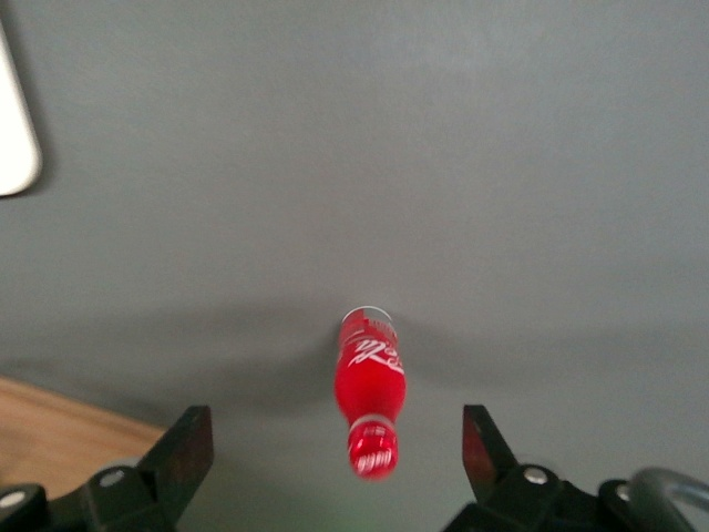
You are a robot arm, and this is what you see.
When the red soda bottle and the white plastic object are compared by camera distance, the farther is the white plastic object.
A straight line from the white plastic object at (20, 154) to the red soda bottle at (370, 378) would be three hundred fifty-seven millimetres long.
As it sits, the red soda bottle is one hundred ninety-four millimetres tall.
